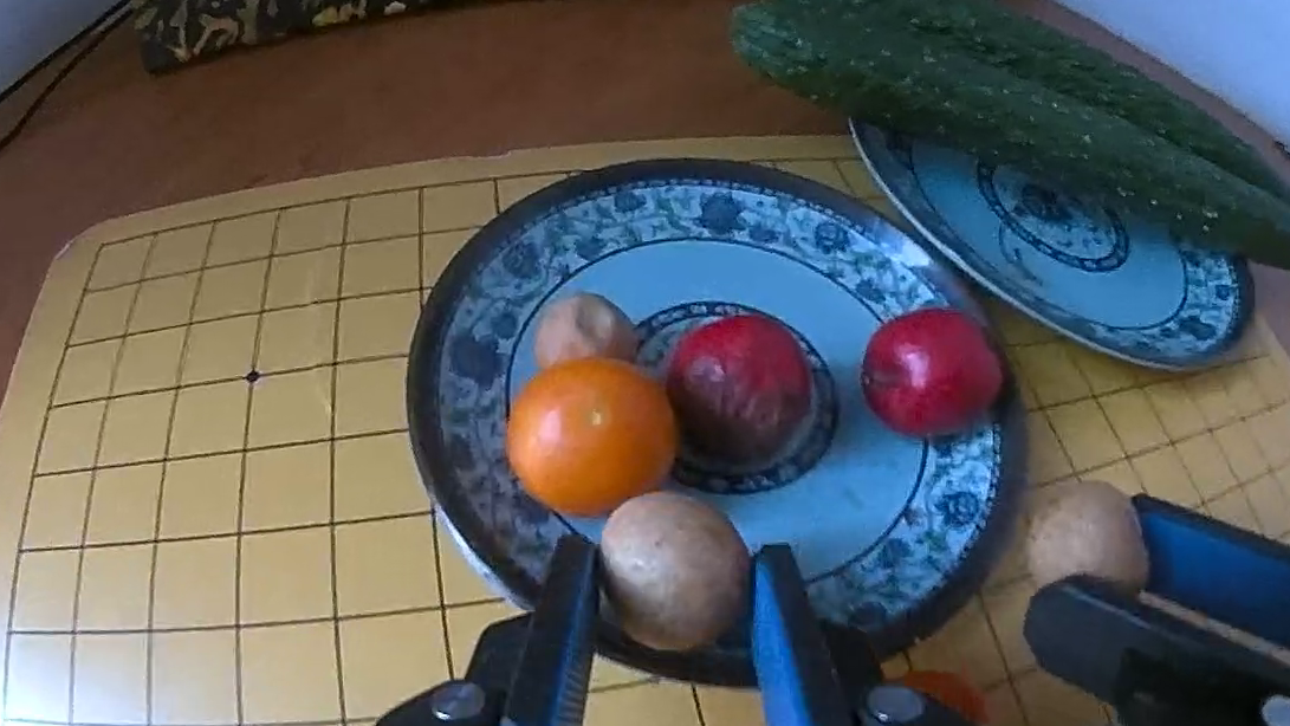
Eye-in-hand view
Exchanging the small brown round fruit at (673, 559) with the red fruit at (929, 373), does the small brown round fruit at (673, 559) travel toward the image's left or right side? Right.
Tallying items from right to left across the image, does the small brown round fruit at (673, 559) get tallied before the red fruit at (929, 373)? No.
